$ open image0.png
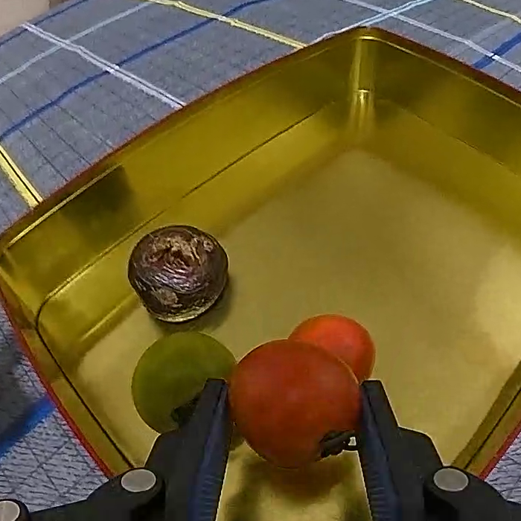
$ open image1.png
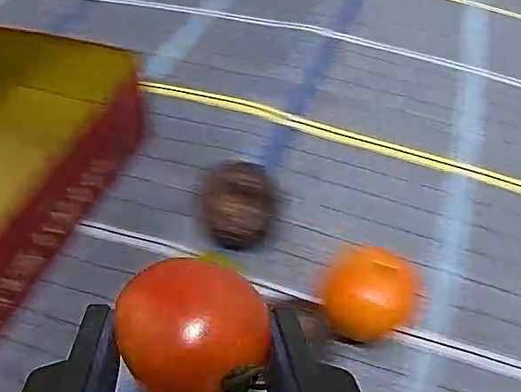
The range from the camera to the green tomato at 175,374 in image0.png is 0.14 metres.
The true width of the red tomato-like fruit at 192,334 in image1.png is 0.03 metres.
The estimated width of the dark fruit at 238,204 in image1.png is 0.03 metres.
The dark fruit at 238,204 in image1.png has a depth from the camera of 0.25 metres.
